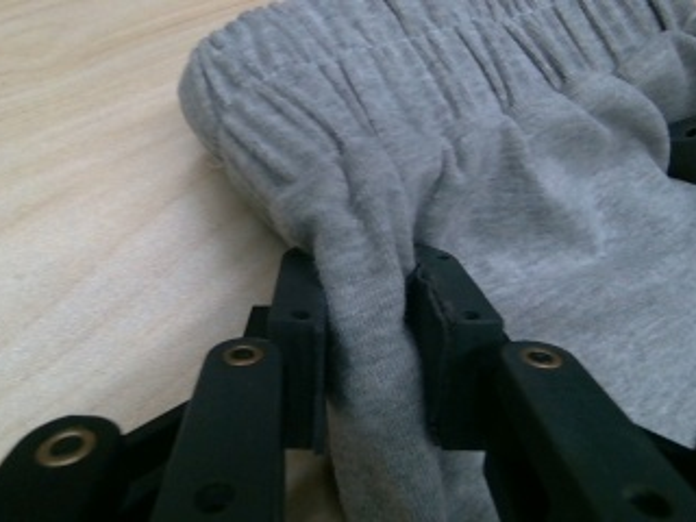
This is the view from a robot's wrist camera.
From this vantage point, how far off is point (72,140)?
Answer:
Maybe 11.7 centimetres.
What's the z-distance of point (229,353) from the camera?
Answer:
The depth is 6.7 centimetres.
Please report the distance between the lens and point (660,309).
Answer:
Roughly 10.6 centimetres from the viewpoint.
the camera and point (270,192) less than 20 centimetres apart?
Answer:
yes
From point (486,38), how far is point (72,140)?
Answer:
The distance is about 10.7 centimetres.
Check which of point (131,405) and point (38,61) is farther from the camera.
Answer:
Point (38,61), I'd say.
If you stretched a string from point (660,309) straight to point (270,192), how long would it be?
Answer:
~8.8 centimetres
